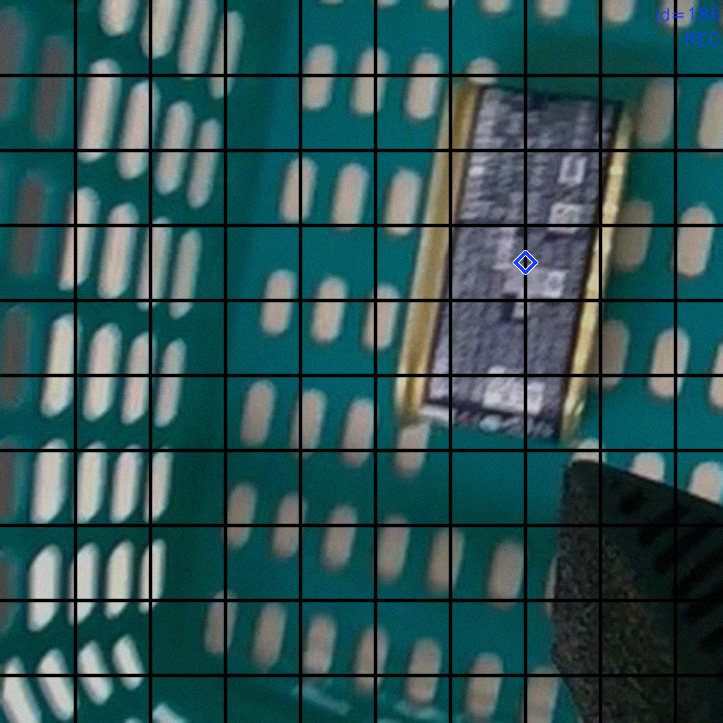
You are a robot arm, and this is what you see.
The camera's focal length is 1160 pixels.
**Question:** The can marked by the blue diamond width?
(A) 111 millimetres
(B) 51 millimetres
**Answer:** B

